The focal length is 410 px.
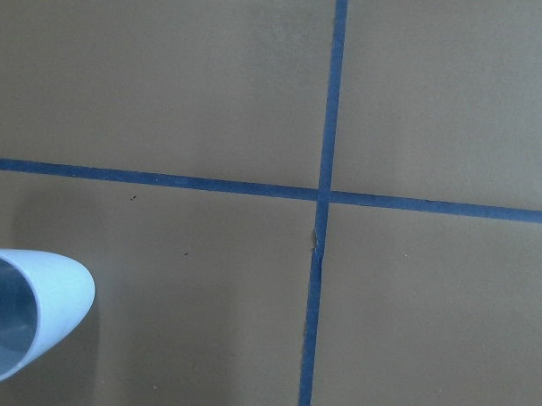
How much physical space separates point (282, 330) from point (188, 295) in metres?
0.083

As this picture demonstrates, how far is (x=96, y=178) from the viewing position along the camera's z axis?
0.347 m

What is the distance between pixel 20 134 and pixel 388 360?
0.363 metres

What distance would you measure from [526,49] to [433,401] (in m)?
0.308

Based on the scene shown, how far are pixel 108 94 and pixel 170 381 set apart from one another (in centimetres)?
24.7

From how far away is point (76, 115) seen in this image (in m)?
0.350

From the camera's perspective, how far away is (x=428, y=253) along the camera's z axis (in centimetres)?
34.6

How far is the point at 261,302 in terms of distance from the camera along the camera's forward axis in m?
0.342

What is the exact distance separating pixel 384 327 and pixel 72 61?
1.139 feet

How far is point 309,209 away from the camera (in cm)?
34.7

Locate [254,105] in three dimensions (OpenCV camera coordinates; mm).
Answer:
(-14, -83, 352)

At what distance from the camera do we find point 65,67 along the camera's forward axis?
353 millimetres

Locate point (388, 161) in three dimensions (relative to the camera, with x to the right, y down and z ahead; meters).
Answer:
(0.100, -0.035, 0.350)

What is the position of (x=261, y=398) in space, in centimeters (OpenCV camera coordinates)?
(-0.8, 16.0, 33.8)

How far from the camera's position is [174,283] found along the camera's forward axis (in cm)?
34.3

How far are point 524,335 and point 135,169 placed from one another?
0.353 metres

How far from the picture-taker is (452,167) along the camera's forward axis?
13.77 inches

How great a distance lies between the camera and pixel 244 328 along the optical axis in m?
0.341
